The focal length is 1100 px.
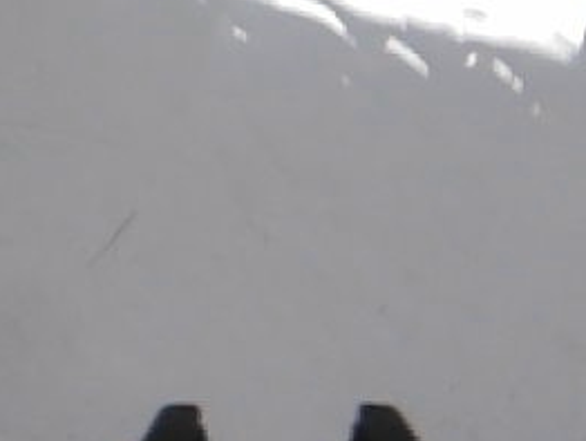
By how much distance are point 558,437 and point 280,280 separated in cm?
8.6

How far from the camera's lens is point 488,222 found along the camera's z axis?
29.2 cm

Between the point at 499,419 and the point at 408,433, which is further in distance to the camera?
the point at 499,419

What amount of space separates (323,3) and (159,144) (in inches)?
2.23

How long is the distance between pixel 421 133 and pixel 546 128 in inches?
1.46

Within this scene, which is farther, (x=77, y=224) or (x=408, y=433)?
(x=77, y=224)

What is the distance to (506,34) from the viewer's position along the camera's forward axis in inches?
11.69

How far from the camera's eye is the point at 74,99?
261 mm

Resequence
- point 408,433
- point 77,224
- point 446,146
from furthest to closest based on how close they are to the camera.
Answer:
point 446,146
point 77,224
point 408,433

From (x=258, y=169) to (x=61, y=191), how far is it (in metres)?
0.05

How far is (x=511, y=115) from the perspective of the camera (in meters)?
0.30

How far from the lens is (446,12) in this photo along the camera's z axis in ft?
0.96

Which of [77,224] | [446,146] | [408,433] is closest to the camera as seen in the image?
[408,433]

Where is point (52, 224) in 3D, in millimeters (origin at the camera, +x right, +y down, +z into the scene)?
(-56, 1, 258)

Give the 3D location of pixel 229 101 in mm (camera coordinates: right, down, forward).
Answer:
(-16, -29, 272)

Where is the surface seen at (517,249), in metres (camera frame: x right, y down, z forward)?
(0.060, 0.008, 0.294)

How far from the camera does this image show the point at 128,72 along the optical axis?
265mm

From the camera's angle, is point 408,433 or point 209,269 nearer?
point 408,433

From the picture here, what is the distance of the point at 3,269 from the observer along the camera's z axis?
254mm

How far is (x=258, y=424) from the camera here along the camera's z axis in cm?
26.9

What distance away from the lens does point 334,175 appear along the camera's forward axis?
280 millimetres

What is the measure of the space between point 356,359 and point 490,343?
0.123 ft

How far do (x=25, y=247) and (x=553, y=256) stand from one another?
13.8cm
